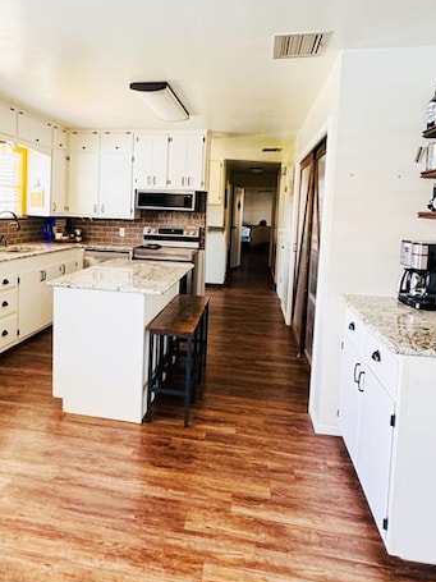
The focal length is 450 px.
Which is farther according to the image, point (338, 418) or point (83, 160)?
point (83, 160)

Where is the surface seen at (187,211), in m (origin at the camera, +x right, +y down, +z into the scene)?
(-0.44, -1.10, 5.93)

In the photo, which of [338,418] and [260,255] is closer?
[338,418]

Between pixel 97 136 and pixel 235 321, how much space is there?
9.97 feet

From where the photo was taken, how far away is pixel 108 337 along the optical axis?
2.99 m

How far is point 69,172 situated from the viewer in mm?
5642

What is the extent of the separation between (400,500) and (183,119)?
12.7 feet

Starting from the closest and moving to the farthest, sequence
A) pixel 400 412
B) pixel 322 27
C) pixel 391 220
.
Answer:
pixel 400 412
pixel 322 27
pixel 391 220

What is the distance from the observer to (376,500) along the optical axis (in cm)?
215

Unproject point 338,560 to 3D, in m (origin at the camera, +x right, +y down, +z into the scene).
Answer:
(0.47, 1.09, 2.05)

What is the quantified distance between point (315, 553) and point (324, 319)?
4.58 feet

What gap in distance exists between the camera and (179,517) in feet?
7.17

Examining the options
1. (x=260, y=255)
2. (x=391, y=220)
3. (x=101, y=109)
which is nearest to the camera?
(x=391, y=220)

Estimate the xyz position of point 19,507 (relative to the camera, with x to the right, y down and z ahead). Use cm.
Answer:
(-95, 101, 212)

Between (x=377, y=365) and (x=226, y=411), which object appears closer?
(x=377, y=365)

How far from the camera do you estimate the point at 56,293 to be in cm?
298

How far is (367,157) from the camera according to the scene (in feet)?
9.24

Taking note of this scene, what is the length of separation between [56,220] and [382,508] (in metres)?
5.13

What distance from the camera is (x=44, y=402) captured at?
3.21m

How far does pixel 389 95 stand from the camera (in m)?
2.75

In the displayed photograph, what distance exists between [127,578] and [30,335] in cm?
322

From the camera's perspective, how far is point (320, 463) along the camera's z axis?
277cm

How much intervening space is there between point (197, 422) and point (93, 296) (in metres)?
1.11
